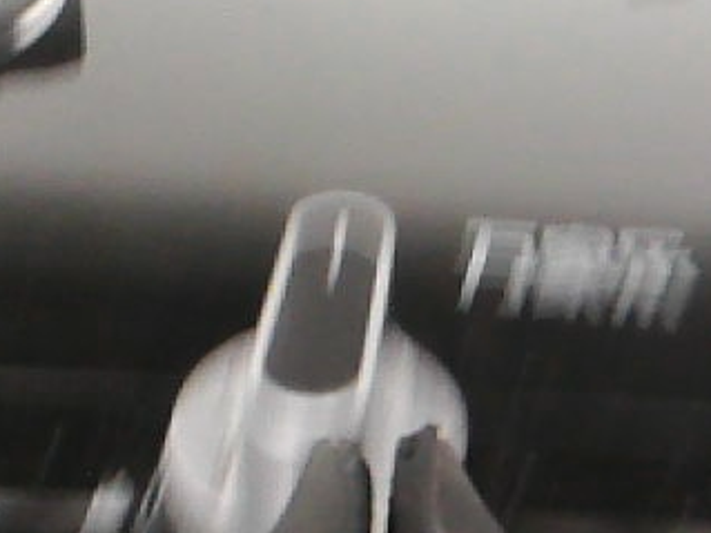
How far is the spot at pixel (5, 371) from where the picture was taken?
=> 19.6 cm
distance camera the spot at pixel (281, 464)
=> 14.1 cm
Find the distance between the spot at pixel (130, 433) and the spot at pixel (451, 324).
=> 6.4 cm
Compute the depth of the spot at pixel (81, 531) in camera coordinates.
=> 17.0 cm
